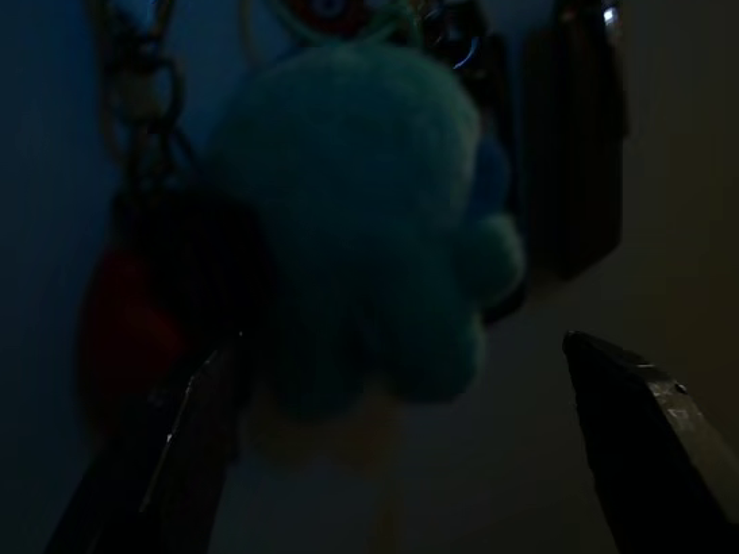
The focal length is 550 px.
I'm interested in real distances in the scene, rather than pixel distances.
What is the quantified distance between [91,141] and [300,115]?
5.2 centimetres

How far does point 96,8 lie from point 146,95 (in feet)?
0.071

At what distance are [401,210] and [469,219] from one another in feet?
0.061

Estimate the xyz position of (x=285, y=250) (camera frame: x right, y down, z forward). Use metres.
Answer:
(-0.020, -0.006, 0.135)

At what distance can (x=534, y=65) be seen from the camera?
214 mm

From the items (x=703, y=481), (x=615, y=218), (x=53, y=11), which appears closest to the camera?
(x=703, y=481)

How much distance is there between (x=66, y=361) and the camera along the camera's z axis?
0.459 feet

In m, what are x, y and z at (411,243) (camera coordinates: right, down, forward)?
(0.010, -0.008, 0.134)

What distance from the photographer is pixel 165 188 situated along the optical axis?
0.468 ft

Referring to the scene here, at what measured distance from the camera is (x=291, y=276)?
0.450 ft

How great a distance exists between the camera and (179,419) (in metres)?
0.078

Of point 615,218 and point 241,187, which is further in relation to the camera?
point 615,218

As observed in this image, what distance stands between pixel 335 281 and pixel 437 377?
0.125 feet

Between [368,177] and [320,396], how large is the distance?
0.062 metres

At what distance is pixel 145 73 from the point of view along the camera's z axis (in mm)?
135

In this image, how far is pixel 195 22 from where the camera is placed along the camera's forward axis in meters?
0.140

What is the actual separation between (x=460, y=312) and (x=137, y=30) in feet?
0.342

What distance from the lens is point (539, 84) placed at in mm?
217

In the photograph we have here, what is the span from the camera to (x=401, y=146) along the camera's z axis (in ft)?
0.429

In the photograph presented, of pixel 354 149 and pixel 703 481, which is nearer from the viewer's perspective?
pixel 703 481

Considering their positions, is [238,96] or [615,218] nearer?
[238,96]

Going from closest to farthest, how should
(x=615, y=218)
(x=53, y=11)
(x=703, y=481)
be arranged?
(x=703, y=481) < (x=53, y=11) < (x=615, y=218)

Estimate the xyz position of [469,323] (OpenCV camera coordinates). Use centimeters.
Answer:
(2.6, 1.2, 14.3)
